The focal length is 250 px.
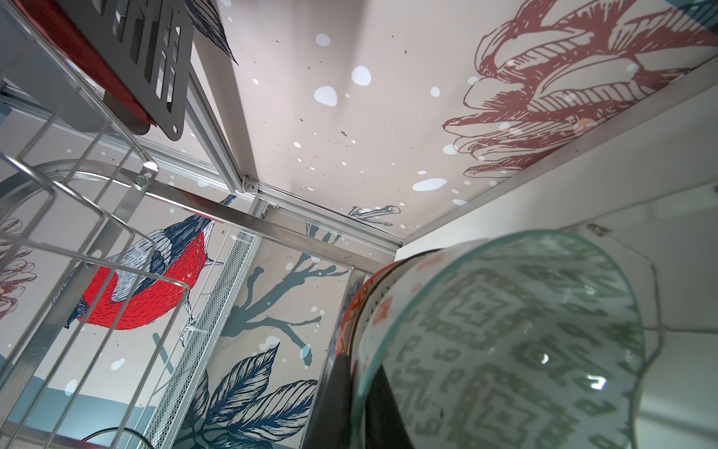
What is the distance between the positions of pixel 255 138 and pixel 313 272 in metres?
0.318

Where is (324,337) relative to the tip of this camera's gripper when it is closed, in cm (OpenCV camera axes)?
(-7.8, 20.6, 49.7)

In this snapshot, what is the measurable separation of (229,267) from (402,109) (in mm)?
469

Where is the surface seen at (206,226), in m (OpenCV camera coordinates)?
(-0.360, 0.013, 0.597)

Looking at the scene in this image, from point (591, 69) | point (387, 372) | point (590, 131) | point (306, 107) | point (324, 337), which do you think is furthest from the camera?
point (324, 337)

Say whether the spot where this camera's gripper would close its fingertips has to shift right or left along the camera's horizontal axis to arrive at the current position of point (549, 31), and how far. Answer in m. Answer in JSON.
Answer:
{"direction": "right", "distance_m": 0.146}

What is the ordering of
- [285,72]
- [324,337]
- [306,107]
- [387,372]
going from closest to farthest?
[387,372]
[285,72]
[306,107]
[324,337]

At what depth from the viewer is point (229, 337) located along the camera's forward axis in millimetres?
553

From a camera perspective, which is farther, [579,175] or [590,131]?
[590,131]

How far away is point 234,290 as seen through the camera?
0.535 meters

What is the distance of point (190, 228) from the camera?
590mm

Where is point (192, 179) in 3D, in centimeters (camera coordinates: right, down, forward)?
(-40.3, -9.4, 61.0)

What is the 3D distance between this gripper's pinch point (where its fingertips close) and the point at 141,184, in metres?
0.206

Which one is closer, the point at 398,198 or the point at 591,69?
the point at 591,69

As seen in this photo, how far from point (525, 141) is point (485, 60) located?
10.2 cm

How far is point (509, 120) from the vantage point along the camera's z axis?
0.264 meters

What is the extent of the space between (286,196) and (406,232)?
0.305 metres

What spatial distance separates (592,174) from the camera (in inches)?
7.73

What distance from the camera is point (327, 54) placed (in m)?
0.272

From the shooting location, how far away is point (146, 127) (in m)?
0.190

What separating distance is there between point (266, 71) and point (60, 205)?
59.4cm

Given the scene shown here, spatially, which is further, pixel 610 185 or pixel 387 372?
pixel 610 185

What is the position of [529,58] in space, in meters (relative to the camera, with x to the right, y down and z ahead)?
(0.143, -0.127, 0.210)

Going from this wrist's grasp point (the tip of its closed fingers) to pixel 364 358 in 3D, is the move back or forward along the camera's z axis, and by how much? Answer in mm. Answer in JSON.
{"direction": "back", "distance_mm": 20}

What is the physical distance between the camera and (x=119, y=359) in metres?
0.504

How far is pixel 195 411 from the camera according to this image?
1.666 feet

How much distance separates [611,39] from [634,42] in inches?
0.55
